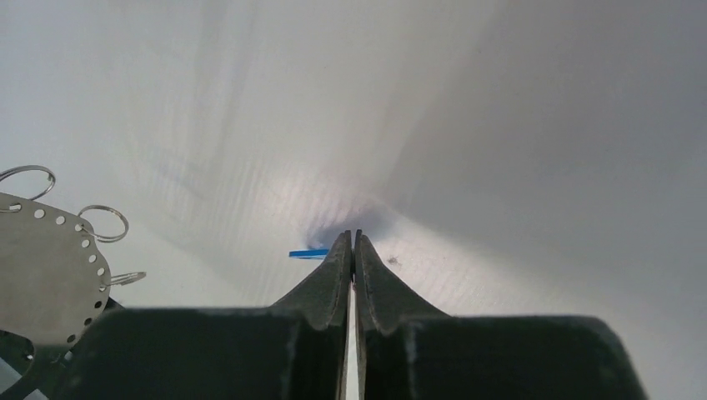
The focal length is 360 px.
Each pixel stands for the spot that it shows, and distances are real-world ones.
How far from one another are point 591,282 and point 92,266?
24.4 cm

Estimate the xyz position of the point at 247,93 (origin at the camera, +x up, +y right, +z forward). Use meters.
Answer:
(0.055, -0.057, 0.187)

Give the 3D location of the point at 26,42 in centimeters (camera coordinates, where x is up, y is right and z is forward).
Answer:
(10.4, -21.8, 23.5)

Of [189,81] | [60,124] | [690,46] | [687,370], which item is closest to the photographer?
[690,46]

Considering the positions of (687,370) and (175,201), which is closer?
(687,370)

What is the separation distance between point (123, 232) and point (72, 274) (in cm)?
6.2

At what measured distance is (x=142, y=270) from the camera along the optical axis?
251 mm

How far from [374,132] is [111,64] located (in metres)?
0.171

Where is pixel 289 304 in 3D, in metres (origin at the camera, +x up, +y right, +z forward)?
(-0.023, -0.015, 0.078)

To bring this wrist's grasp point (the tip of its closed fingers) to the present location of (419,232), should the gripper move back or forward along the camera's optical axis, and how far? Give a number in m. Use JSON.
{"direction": "forward", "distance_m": 0.023}

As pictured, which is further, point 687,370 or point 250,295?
point 250,295

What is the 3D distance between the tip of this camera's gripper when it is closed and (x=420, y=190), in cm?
4.2

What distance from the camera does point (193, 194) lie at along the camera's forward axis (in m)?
0.216

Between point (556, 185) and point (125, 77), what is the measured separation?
0.240 metres

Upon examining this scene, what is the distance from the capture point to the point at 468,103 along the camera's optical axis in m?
0.151

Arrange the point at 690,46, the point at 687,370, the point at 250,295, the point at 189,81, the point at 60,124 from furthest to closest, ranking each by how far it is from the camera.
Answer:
the point at 60,124, the point at 250,295, the point at 189,81, the point at 687,370, the point at 690,46

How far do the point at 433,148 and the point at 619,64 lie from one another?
0.243 ft

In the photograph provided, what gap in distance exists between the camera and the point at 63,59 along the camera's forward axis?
0.747ft

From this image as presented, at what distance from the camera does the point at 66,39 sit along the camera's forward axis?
22.2cm

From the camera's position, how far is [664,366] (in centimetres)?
14.9

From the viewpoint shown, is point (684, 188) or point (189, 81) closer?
point (684, 188)

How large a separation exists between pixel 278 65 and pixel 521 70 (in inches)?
4.37

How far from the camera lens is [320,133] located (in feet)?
0.583

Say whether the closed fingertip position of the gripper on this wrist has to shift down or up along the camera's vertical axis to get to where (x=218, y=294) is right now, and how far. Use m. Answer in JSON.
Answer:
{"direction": "down", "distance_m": 0.044}

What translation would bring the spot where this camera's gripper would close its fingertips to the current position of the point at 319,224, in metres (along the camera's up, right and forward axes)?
(0.004, -0.018, 0.041)

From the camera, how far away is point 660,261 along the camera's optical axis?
141 mm

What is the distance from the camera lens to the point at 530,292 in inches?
6.35
